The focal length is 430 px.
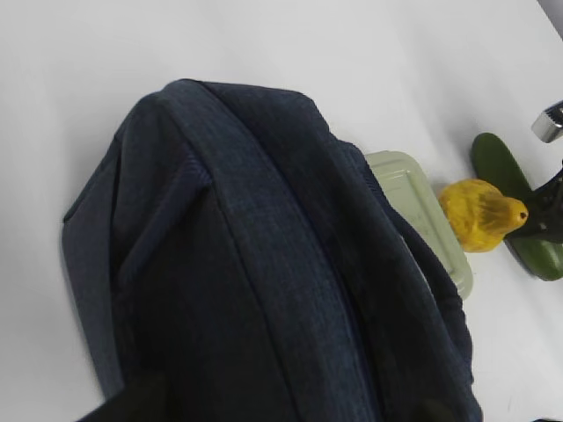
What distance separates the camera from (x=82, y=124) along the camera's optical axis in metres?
0.34

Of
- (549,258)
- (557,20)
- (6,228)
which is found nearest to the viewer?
(6,228)

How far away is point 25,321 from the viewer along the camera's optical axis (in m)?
0.29

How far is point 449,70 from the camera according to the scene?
52.4cm

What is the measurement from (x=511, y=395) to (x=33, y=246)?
0.43 metres

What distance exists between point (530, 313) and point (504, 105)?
9.98 inches

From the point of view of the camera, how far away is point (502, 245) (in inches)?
18.27

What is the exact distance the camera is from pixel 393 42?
1.649 feet

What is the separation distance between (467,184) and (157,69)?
0.31 metres

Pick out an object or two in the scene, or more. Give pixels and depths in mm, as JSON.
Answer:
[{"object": "lunch box", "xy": [413, 198], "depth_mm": 383}]

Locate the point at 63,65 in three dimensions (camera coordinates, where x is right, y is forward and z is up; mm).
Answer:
(-174, 349, 105)

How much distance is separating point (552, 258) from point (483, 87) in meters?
0.22

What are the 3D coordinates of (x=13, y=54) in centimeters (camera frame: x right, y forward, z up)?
(-20.8, 33.8, 11.1)

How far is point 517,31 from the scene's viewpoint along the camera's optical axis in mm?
612

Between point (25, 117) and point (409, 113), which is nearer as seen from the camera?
point (25, 117)

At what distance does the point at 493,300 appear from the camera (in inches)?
17.15

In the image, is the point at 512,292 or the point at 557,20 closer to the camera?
the point at 512,292

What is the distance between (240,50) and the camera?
417mm
